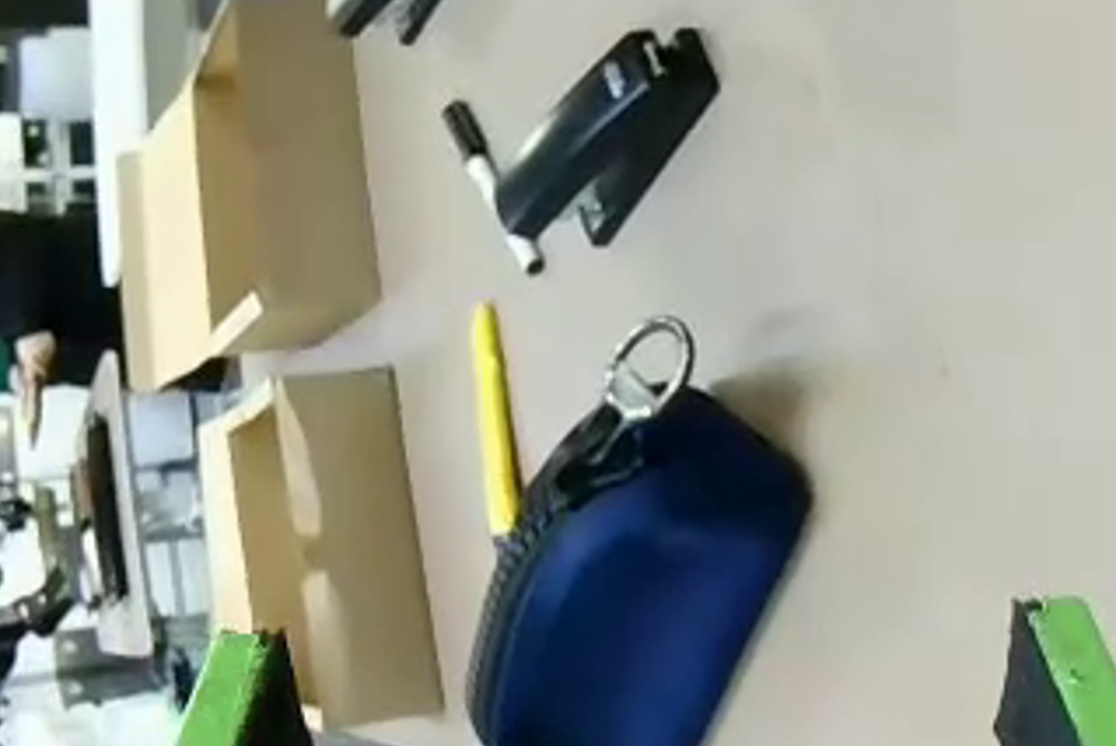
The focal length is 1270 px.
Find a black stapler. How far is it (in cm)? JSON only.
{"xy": [610, 138], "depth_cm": 50.9}
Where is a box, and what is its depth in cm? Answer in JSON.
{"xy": [306, 474], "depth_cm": 82.7}
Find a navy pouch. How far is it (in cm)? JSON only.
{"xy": [648, 551], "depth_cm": 45.5}
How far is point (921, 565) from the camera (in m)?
0.41
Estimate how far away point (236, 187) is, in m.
1.04
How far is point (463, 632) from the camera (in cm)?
79.1
